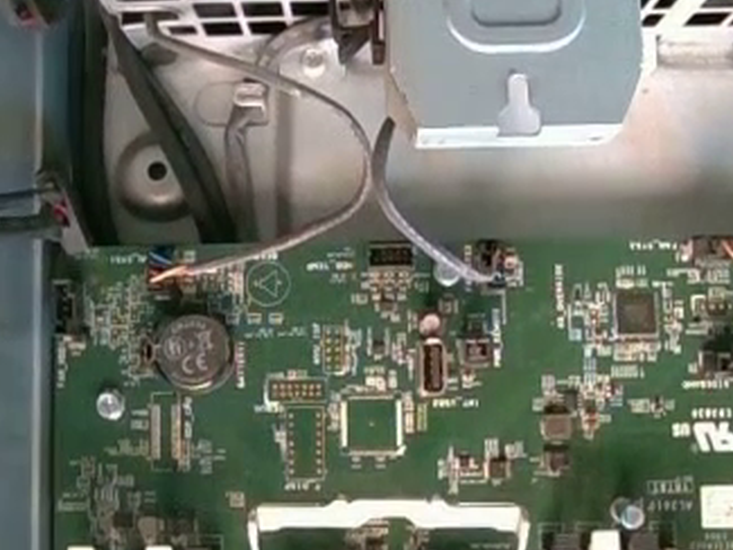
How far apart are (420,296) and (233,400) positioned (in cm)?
6.0

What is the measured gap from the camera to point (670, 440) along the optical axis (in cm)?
24.5

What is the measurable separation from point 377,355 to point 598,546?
7.7 cm

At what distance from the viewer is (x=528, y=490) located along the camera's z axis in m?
0.24

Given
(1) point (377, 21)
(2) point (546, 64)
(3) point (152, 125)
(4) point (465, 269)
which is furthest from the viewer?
(3) point (152, 125)

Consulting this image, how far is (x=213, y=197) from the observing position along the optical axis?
26.5 centimetres

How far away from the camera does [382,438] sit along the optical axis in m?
0.24

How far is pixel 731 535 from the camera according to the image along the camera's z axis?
242 millimetres

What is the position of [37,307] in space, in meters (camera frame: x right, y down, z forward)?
(-0.090, 0.009, 0.242)

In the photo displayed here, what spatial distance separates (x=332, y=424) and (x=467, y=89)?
111 mm

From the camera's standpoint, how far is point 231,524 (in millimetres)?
243

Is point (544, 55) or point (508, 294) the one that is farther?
point (508, 294)

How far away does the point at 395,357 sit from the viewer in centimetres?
24.8

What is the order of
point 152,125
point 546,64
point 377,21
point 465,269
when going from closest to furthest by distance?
point 546,64 → point 377,21 → point 465,269 → point 152,125

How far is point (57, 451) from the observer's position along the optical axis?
246 mm

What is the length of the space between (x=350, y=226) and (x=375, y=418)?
58 mm

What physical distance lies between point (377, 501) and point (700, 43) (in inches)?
6.55

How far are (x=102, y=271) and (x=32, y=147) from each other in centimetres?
3.8

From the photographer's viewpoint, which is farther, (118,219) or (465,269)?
(118,219)

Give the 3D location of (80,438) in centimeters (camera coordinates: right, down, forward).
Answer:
(-8.0, 4.6, 24.6)

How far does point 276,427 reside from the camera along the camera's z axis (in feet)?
0.81

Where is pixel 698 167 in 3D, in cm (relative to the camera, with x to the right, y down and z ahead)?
(9.9, -3.2, 26.8)
